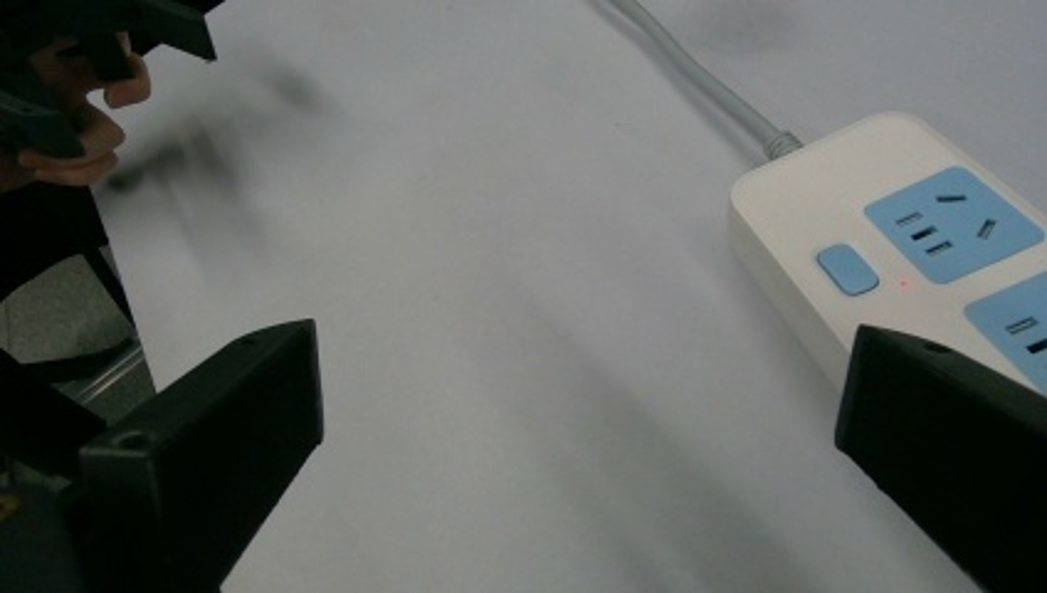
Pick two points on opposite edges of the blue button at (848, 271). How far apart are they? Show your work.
Actual span ≈ 1.8 cm
Edge pixels: (824, 247), (868, 290)
Span in pixels = √((868 - 824)² + (290 - 247)²) = 62 px
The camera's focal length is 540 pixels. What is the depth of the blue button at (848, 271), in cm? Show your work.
Depth = focal length · actual span / span in pixels = 540 · 1.8 / 62 = 15.7 cm
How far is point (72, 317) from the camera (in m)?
1.457
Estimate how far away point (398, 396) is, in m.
0.225
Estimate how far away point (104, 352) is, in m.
1.353
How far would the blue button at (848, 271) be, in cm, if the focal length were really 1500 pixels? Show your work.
Depth = focal length · actual span / span in pixels = 1500 · 1.8 / 62 = 43.5 cm
